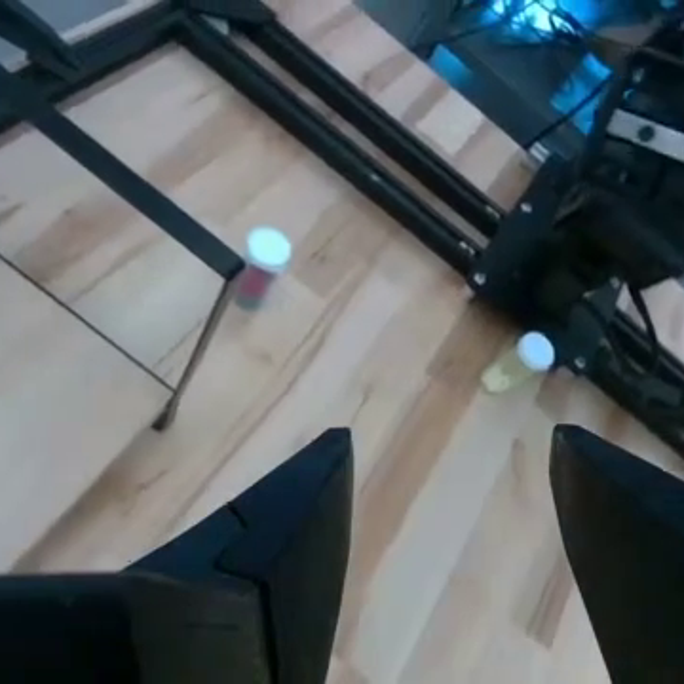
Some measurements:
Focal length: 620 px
fingers to the pale bottle at x=529, y=358 forward along the gripper's pointing direction	30.1 cm.
the pale bottle at x=529, y=358 left-right offset from the gripper axis	Right by 8.1 cm.
